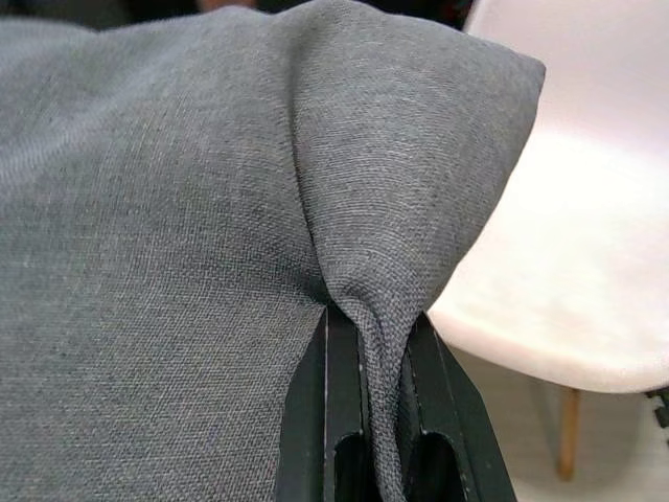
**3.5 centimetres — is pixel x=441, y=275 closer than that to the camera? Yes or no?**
No.

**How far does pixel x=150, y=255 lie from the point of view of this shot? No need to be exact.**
10 centimetres.

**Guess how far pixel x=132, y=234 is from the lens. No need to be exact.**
10 centimetres.

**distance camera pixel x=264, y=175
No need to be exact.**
11 centimetres.

